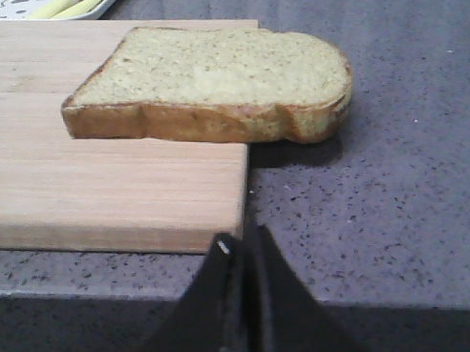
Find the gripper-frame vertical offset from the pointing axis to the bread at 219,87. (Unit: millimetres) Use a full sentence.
The up/down move of the end effector in its own frame that lines it up with the bread at 219,87 is 10 mm up.

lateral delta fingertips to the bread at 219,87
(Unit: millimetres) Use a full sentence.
The sideways correction needed to align the end effector with the bread at 219,87 is 12 mm to the left.

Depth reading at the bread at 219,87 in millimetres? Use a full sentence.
The bread at 219,87 has a depth from the camera of 242 mm.

